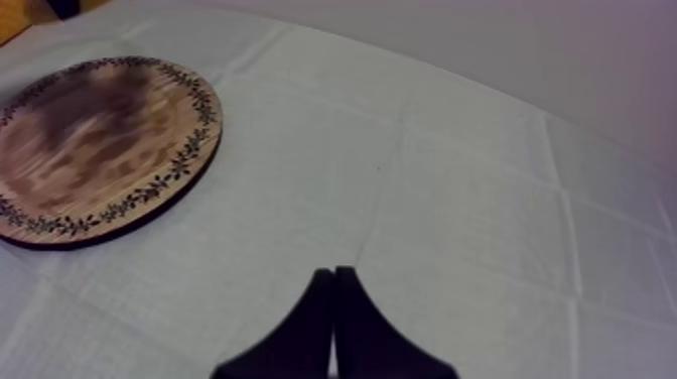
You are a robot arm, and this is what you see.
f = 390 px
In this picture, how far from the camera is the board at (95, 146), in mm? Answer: around 329 mm
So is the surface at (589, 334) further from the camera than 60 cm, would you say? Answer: no
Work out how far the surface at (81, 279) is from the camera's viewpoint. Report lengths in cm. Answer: around 24.0 cm
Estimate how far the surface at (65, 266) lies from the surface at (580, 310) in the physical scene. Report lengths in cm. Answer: around 46.3 cm
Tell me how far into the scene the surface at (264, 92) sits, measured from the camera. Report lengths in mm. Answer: around 453 mm
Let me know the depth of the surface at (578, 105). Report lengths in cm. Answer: around 57.6 cm
